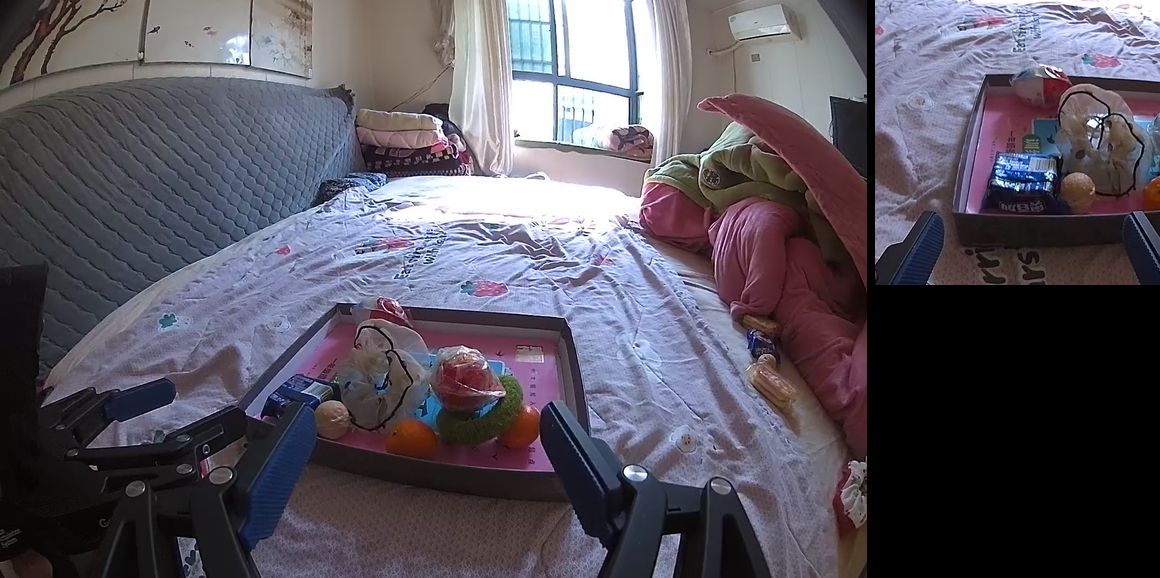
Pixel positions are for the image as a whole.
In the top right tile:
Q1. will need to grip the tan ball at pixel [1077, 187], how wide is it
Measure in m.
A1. The tan ball at pixel [1077, 187] has a width of 0.026 m.

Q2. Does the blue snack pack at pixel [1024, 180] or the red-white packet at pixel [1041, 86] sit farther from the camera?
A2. Depth comparison of the blue snack pack at pixel [1024, 180] and the red-white packet at pixel [1041, 86]: the farther is the red-white packet.

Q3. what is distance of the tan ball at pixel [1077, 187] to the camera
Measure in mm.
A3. The distance from the camera to the tan ball at pixel [1077, 187] is 215 mm.

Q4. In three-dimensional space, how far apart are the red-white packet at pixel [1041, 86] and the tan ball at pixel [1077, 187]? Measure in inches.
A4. The estimated distance from the tan ball at pixel [1077, 187] to the red-white packet at pixel [1041, 86] is 6.1 in.

